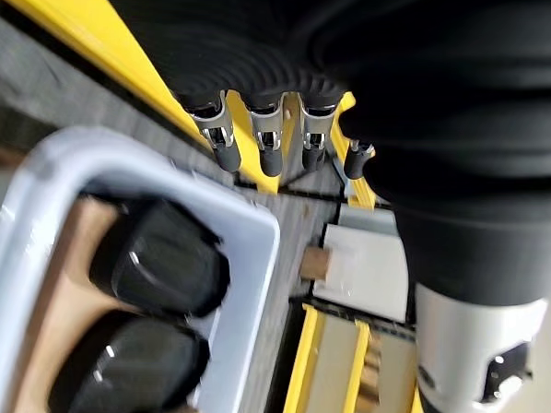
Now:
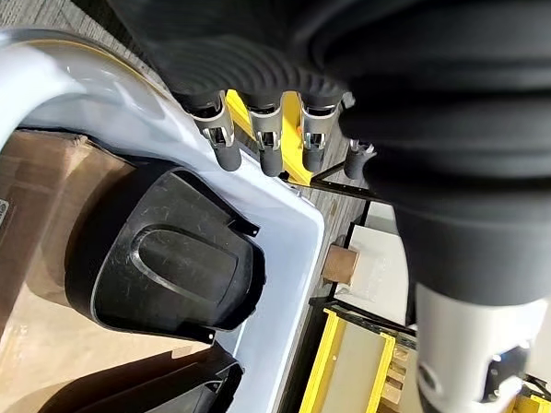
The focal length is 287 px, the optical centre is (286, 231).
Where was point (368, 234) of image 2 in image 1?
[340, 232]
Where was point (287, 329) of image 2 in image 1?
[255, 311]
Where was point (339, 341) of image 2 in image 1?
[320, 335]
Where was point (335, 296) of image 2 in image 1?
[313, 293]
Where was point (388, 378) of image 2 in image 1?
[365, 364]
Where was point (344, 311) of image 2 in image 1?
[321, 306]
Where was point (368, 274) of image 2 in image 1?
[342, 270]
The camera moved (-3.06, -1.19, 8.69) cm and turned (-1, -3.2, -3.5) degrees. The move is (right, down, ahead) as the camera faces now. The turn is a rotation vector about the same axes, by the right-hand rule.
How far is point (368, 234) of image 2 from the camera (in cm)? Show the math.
Same point in image 1: (340, 232)
Lens distortion: small
Corrected for the turn = (340, 232) rotated by (1, 3.2, 3.5) degrees = (357, 231)
Parallax in x = 357 - 368 = -11 px
Pixels from centre = 357 - 286 = 71 px
Depth = (focal length * move right - pixels from centre * move ahead) / parallax = (287 * (-3.06) - 71 * 8.69) / (-11) = (-878.22 - 616.99) / (-11) = -1495.21 / (-11) = 135.9 cm
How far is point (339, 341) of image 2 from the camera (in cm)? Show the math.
Same point in image 1: (320, 335)
Lens distortion: small
Corrected for the turn = (320, 335) rotated by (1, 3.2, 3.5) degrees = (330, 333)
Parallax in x = 330 - 339 = -9 px, too small to triangulate
Estimated depth ≈ 129.4 cm
